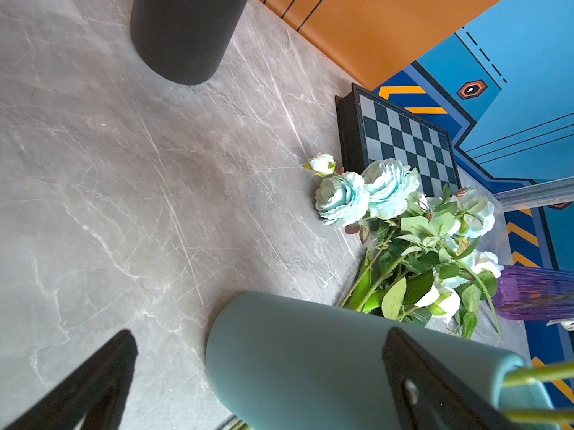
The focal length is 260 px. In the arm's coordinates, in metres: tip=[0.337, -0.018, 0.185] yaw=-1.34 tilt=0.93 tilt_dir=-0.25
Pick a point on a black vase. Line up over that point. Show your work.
Black vase: at (187, 5)
Going straight down, the gripper lands at: (163, 309)
Gap right in the image ~ -0.027 m (measured parallel to the ground, though from here the point appears right of the landing spot)
Gap up in the image ~ 0.228 m
Image right, in the arm's axes = (cos(yaw), sin(yaw)) = (cos(-1.34), sin(-1.34)) = (0.229, -0.973)
Image up, in the arm's axes = (-sin(yaw), cos(yaw)) = (0.973, 0.229)
Move = gap right * image right + gap up * image up = -0.027 * (0.229, -0.973) + 0.228 * (0.973, 0.229) = (0.216, 0.078) m
Target = tip + move = (0.337, -0.018) + (0.216, 0.078) = (0.553, 0.060) m
Length of the move = sqrt(0.216**2 + 0.078**2) = 0.230 m
Lined up already (within 0.02 m)? 0.230 >= 0.02, so no
